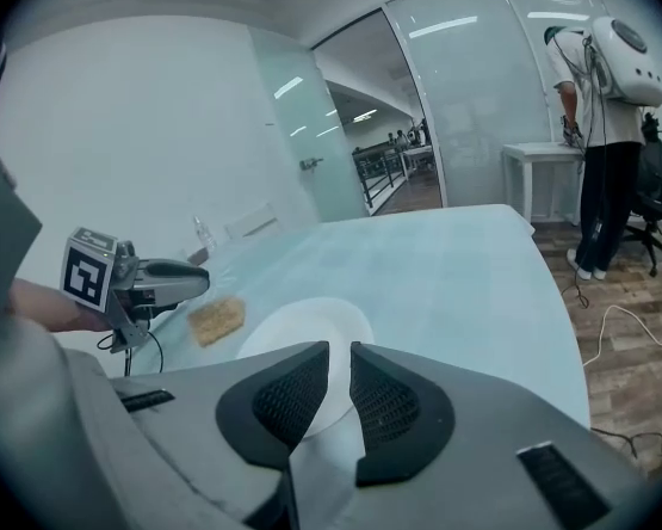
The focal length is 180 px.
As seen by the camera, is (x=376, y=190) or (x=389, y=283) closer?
(x=389, y=283)

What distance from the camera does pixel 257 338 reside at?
0.21m

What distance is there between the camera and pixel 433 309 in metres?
0.16

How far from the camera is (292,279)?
311mm

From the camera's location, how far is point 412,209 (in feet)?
7.75

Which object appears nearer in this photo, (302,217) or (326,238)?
(326,238)

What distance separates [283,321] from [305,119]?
65.94 inches

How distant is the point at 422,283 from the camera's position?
0.629 ft

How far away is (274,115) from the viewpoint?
1055mm

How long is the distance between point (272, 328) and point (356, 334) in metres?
0.11

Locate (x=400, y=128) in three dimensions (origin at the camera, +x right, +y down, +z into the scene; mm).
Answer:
(1573, -3131, 3302)

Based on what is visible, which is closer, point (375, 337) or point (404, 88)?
point (375, 337)

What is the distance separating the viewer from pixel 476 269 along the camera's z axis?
0.558ft

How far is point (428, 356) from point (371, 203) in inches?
114.34

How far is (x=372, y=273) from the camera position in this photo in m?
0.24

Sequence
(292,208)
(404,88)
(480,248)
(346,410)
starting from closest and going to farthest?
(346,410), (480,248), (292,208), (404,88)

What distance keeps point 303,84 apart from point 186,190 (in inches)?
55.59

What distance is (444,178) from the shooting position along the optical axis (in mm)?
1393

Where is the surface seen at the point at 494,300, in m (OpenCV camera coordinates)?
(0.152, 0.036, 0.132)

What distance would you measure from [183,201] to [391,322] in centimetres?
107.4

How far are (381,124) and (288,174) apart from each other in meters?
3.71

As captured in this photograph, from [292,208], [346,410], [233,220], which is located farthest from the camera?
[292,208]

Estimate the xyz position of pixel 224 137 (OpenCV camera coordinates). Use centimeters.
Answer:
(-65.0, -74.7, 84.8)
